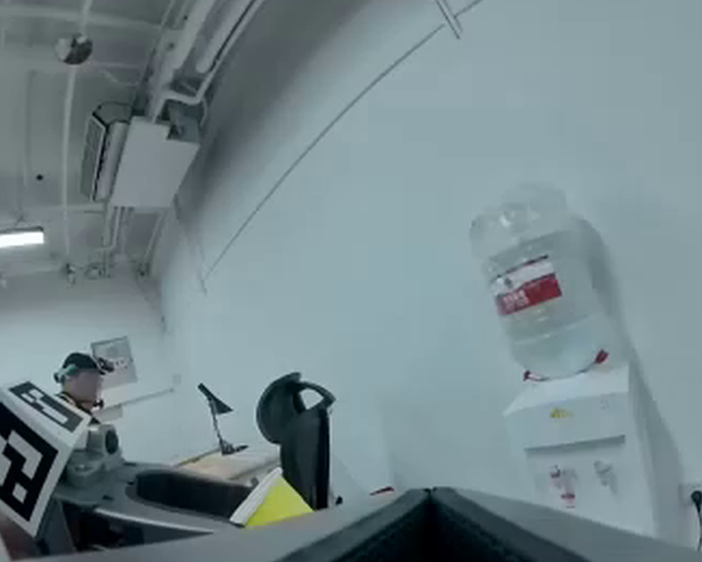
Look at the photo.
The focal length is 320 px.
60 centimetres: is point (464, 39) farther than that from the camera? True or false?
true
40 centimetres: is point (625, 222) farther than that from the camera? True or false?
true
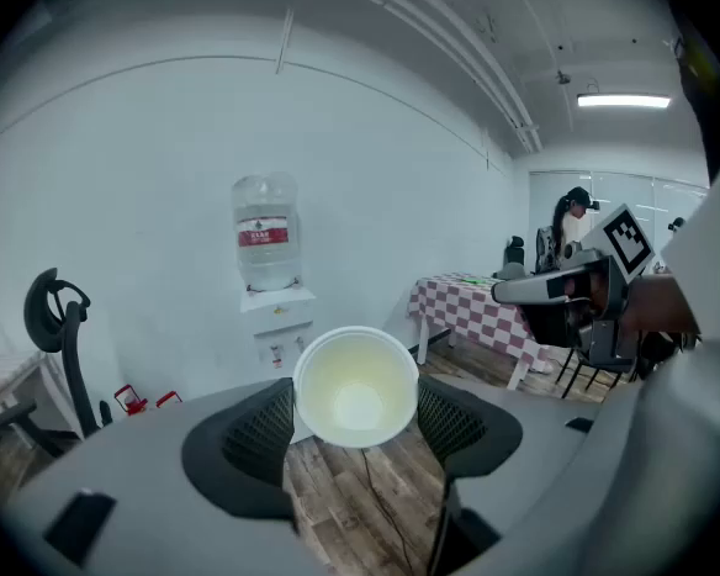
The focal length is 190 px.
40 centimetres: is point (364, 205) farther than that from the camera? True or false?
true
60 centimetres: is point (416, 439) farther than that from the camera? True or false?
true
